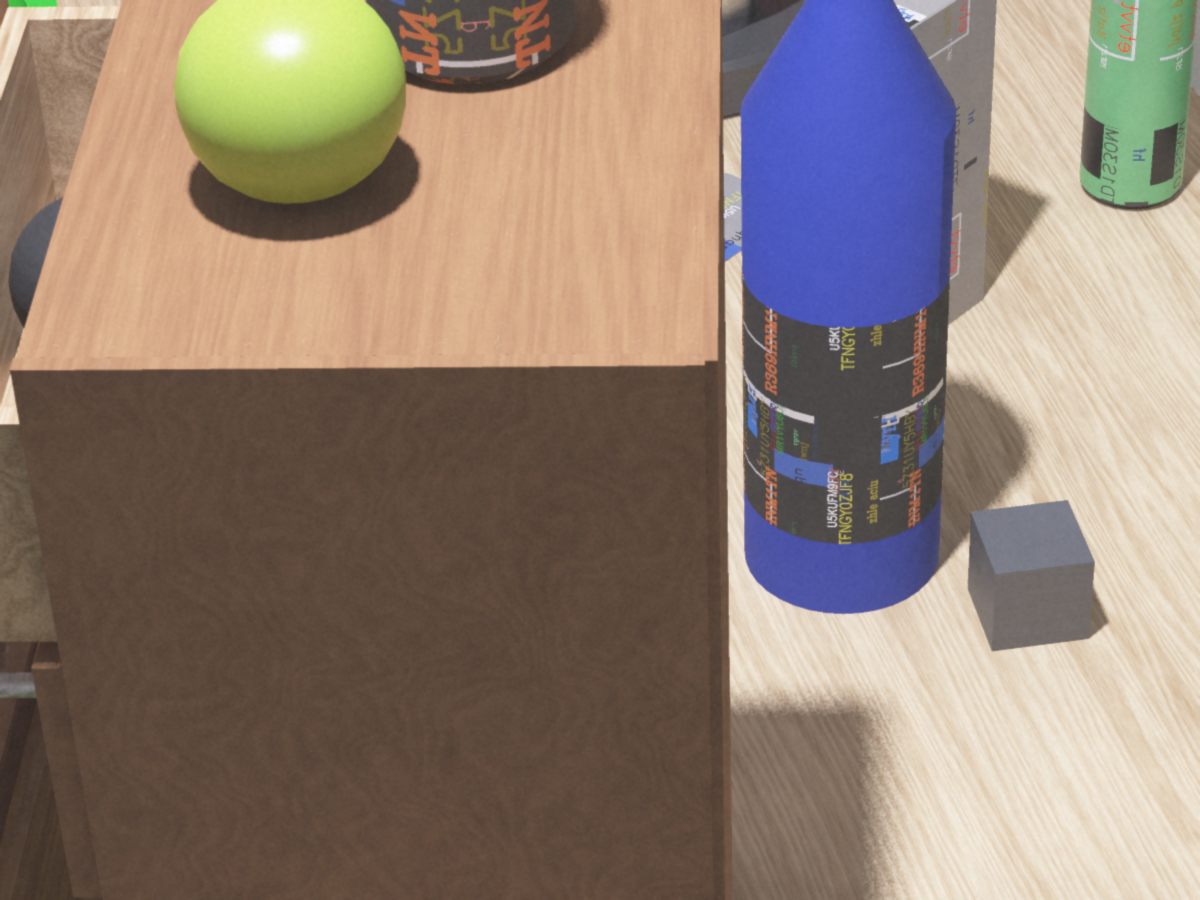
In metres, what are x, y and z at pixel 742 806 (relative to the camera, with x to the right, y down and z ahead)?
(0.059, 0.147, 1.353)

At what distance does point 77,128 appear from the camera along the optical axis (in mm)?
1112

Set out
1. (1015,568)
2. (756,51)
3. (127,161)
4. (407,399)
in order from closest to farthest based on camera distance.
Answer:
(407,399), (127,161), (1015,568), (756,51)

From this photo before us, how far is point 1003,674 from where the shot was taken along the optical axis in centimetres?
141.3

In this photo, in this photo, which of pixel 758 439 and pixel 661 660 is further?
pixel 758 439

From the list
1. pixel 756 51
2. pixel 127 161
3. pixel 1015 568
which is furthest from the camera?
pixel 756 51

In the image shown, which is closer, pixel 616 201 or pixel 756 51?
pixel 616 201

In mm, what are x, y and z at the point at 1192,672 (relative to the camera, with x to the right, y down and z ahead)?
(255, 96, 1410)

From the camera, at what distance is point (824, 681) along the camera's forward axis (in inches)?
55.63

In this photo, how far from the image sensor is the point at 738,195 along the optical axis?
67.60 inches

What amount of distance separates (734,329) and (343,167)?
0.715 metres

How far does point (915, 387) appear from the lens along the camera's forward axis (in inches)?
54.51

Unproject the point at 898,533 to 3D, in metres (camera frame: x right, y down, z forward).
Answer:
(0.130, 0.036, 1.428)

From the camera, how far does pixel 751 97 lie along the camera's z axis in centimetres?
133.7

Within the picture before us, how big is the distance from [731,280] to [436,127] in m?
0.690

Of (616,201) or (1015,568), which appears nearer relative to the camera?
(616,201)

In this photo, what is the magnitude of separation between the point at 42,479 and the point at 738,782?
52.1cm

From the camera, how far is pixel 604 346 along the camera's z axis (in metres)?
0.885

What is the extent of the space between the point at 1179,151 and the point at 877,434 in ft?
1.225

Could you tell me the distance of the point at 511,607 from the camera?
3.049 ft

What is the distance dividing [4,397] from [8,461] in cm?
13.6

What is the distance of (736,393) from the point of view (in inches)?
62.22

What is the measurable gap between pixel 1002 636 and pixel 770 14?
0.501 meters
